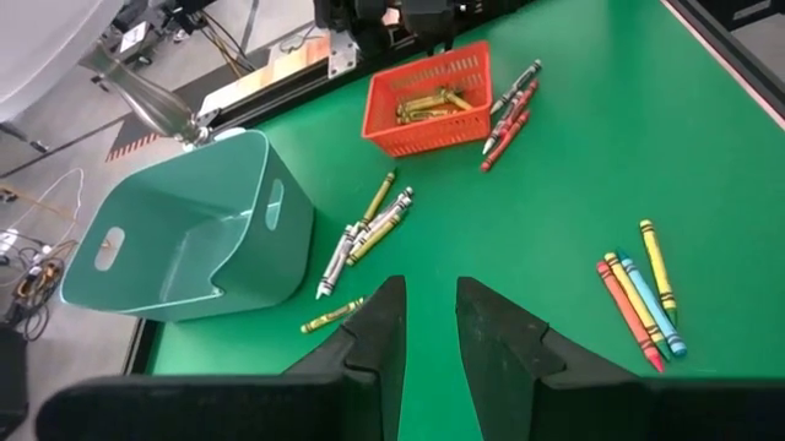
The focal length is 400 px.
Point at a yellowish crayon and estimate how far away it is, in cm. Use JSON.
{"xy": [647, 227], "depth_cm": 32.8}
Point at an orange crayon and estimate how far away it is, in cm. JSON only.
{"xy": [611, 283], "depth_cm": 32.0}
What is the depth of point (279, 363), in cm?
42.1
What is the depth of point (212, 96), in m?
0.805
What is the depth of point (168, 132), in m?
0.549
